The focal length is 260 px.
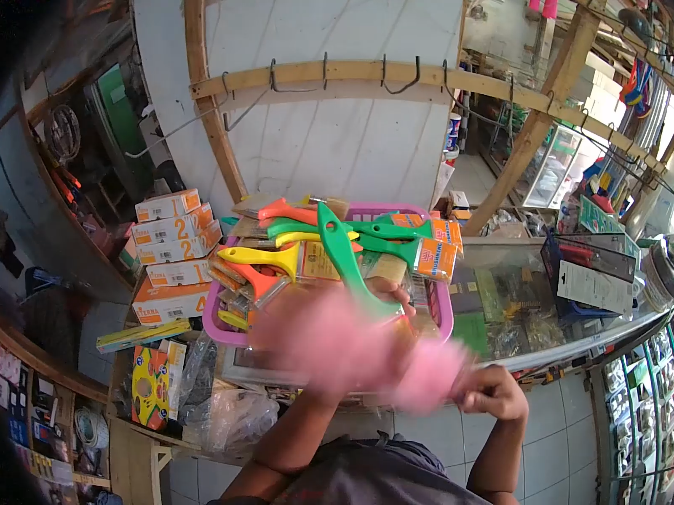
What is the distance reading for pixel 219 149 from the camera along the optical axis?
525 millimetres

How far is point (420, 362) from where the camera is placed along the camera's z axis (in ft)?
0.737

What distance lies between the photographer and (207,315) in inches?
15.44

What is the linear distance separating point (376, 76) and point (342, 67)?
0.200ft

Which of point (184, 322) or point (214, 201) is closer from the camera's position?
point (184, 322)

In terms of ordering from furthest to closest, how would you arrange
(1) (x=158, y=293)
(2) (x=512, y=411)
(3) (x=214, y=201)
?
(3) (x=214, y=201)
(1) (x=158, y=293)
(2) (x=512, y=411)

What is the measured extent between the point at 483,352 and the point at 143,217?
103.7 cm

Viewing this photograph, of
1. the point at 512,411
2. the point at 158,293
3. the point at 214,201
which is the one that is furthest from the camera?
the point at 214,201

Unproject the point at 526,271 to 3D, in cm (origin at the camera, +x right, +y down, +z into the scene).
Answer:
(63.7, 6.2, 70.3)

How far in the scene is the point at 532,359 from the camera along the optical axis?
425mm

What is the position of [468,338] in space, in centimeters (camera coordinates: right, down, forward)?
(36.0, 24.0, 62.0)

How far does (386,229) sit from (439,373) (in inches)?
10.16

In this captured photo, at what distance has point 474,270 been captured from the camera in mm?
739

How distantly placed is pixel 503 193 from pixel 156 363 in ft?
3.156

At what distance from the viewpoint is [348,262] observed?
0.816 ft

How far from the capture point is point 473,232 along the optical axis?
29.19 inches

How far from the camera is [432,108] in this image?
44.5 centimetres

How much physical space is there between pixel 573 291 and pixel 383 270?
1.535 ft

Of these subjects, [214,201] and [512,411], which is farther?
[214,201]

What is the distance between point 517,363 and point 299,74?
73.1cm

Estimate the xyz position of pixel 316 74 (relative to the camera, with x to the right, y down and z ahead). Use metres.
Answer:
(-0.044, -0.313, 0.376)

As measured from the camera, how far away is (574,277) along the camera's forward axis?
1.342ft
